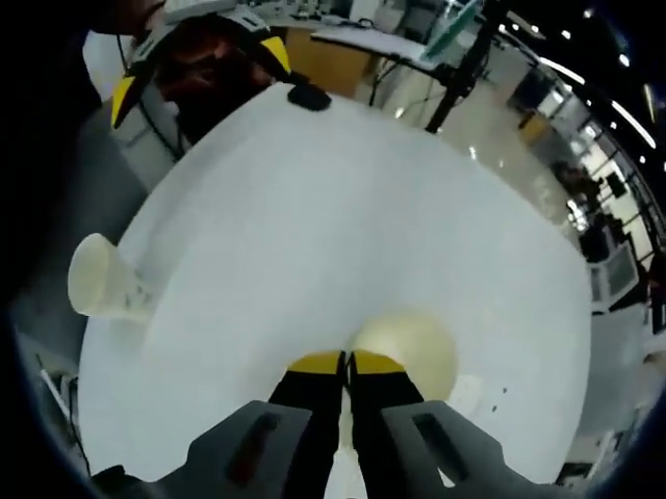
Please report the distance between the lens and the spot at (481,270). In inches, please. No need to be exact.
I'd estimate 12 in.
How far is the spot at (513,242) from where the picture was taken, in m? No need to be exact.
Close to 0.35 m.
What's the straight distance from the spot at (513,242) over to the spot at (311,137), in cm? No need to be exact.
About 43 cm.
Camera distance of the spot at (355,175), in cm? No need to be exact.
Roughly 31 cm from the viewpoint.
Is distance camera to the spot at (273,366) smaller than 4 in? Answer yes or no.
no
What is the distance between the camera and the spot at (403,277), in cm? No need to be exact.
Around 26 cm.
